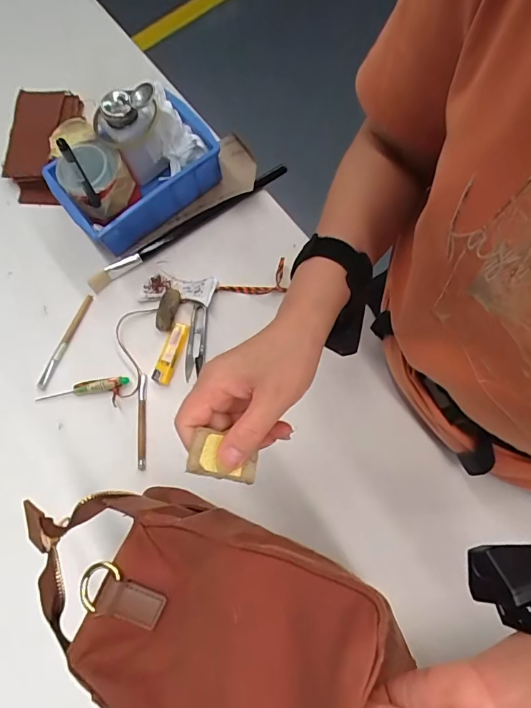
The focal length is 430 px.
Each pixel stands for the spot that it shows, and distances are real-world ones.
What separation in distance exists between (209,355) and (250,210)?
0.21 meters

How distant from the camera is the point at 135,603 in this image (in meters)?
0.26

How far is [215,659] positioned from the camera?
221 mm

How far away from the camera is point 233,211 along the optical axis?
572mm

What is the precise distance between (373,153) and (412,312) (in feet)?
0.44

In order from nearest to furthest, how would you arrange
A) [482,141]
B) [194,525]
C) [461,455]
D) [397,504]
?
[482,141]
[194,525]
[461,455]
[397,504]

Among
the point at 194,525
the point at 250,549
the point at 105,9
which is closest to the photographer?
the point at 250,549

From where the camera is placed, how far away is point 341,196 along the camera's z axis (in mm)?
362

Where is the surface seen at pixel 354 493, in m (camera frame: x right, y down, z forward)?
(0.099, 0.156, 0.476)

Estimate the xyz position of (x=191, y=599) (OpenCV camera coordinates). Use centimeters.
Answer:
(-4.2, 13.8, 23.9)

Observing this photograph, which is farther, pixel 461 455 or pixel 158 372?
pixel 158 372

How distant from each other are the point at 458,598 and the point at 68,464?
45.5cm

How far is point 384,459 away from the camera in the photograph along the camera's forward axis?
1.570ft

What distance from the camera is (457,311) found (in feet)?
0.93

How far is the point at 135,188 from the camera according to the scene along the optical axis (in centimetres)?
55.6

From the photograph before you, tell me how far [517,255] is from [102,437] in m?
0.46

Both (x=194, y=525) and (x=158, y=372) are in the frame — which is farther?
(x=158, y=372)

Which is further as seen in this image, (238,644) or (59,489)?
(59,489)

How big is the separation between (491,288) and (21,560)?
0.55 meters

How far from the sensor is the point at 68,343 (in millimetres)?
535

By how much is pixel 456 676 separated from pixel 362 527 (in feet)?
0.85

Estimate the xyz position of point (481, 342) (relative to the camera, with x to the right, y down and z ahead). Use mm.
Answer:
(139, -7, 275)

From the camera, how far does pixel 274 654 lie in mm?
219
